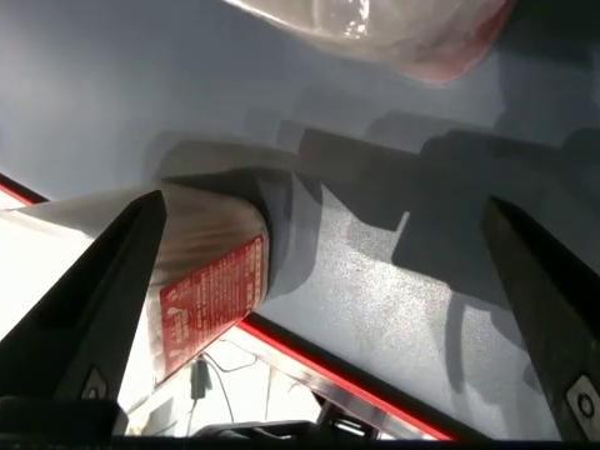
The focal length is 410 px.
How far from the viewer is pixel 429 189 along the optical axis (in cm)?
14.9

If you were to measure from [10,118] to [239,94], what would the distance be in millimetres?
162

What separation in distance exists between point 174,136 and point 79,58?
71 millimetres

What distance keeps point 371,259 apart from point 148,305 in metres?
0.088

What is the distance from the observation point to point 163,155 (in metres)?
0.200

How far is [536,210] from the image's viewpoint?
0.450ft

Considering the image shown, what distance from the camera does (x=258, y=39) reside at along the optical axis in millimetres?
164

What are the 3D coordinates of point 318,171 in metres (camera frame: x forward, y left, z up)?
(0.167, -0.007, 0.022)

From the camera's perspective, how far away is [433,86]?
14.0cm

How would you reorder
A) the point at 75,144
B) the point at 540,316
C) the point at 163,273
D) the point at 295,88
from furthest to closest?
1. the point at 75,144
2. the point at 295,88
3. the point at 163,273
4. the point at 540,316

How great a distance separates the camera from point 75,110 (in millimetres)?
217

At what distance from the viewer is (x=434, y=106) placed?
0.142 m

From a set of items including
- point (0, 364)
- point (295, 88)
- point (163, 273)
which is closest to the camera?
point (0, 364)

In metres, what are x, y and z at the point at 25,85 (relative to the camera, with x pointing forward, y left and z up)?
(0.229, 0.157, 0.080)

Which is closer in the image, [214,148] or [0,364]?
[0,364]

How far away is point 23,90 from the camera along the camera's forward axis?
23.1 cm

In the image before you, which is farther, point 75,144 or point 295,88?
point 75,144

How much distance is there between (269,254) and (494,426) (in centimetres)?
11.3

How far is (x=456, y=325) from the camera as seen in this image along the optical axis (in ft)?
0.514

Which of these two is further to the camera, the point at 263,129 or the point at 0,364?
the point at 263,129

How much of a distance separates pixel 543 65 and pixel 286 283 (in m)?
0.125

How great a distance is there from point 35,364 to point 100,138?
17.4 centimetres

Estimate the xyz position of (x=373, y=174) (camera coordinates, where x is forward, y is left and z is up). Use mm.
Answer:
(157, -28, 19)
